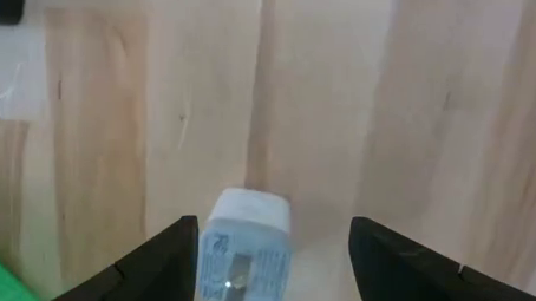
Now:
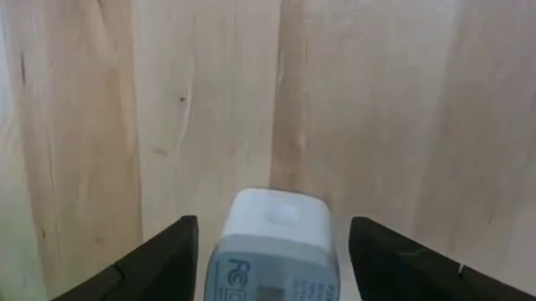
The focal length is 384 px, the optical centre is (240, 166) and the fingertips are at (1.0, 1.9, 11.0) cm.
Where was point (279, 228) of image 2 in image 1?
[251, 215]
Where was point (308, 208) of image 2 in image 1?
[273, 203]
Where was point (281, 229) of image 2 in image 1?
[252, 216]
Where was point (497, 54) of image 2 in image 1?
[407, 98]
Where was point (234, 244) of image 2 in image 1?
[218, 226]
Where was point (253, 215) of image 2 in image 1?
[232, 206]
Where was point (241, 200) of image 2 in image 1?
[224, 196]
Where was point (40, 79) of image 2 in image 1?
[73, 97]
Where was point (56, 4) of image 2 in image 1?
[90, 42]
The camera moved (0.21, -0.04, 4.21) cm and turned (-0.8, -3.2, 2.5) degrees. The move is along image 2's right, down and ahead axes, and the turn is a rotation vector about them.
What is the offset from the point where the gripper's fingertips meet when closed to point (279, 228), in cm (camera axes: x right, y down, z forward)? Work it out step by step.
Same point in image 1: (251, 215)
Lens distortion: small
Corrected for the turn = (251, 215) rotated by (0.8, 3.2, -2.5) degrees = (274, 209)
Disparity in y = 209 - 228 = -19 px
Pixels from centre = 209 - 166 = 43 px
Depth = (focal length × move down - pixels from centre × move ahead) / disparity = (384 × (-0.04) - 43 × 4.21) / (-19) = (-15.36 - 181.03) / (-19) = -196.39 / (-19) = 10.3 cm
Right of the camera = (x - centre x) × depth / focal length = (279 - 240) × 10.3 / 384 = 1.0 cm
Down from the camera = (y - centre y) × depth / focal length = (228 - 166) × 10.3 / 384 = 1.7 cm
Offset = (right, down, depth) - fingertips = (1.0, 1.7, 10.3) - (1.0, 1.9, 11.0) = (0.0, -0.2, -0.7) cm
Would the fingertips close on that exact spot? yes
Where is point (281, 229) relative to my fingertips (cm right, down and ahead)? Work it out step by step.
Same point in image 1: (252, 216)
Lens distortion: small
Corrected for the turn = (252, 216) rotated by (0.8, 3.2, -2.5) degrees = (276, 210)
Disparity in y = 210 - 229 = -19 px
Pixels from centre = 210 - 166 = 44 px
Depth = (focal length × move down - pixels from centre × move ahead) / disparity = (384 × (-0.04) - 44 × 4.21) / (-19) = (-15.36 - 185.24) / (-19) = -200.6 / (-19) = 10.6 cm
Right of the camera = (x - centre x) × depth / focal length = (281 - 240) × 10.6 / 384 = 1.1 cm
Down from the camera = (y - centre y) × depth / focal length = (229 - 166) × 10.6 / 384 = 1.7 cm
Offset = (right, down, depth) - fingertips = (1.1, 1.7, 10.6) - (1.0, 1.9, 11.0) = (0.1, -0.2, -0.4) cm
Would the fingertips close on that exact spot? yes
